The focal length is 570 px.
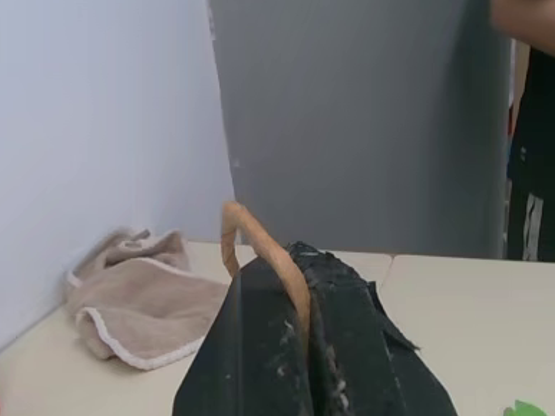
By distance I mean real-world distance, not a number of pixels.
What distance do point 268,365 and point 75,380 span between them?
1.835 ft

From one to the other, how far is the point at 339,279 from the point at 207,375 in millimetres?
23

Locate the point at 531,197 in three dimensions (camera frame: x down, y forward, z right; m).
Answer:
(-0.016, 0.934, 0.408)

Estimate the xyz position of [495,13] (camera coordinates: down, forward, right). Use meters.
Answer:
(-0.273, 0.818, 0.305)

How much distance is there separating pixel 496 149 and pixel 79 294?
2.463ft

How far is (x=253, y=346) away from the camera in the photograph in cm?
6.5

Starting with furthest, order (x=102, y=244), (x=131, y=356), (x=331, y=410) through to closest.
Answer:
1. (x=102, y=244)
2. (x=131, y=356)
3. (x=331, y=410)

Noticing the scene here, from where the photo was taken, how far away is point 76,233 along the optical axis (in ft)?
2.396

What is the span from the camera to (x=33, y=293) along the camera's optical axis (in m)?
0.669

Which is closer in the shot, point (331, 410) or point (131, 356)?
point (331, 410)

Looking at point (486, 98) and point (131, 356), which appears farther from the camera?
point (486, 98)

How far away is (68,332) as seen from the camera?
2.128 ft

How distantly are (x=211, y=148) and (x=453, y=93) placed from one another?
1.413ft

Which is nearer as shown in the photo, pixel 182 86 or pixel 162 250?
pixel 162 250

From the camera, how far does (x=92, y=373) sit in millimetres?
568

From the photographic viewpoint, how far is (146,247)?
0.746 metres

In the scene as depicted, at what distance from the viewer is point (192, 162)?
0.975 m

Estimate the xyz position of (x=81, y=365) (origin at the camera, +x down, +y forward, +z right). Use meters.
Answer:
(0.167, 0.584, -0.208)

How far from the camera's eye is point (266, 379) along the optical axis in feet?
0.199

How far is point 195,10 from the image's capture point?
0.959 meters

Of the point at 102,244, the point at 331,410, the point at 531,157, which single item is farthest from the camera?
the point at 531,157

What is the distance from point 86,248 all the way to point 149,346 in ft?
0.741

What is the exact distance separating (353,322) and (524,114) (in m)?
0.936
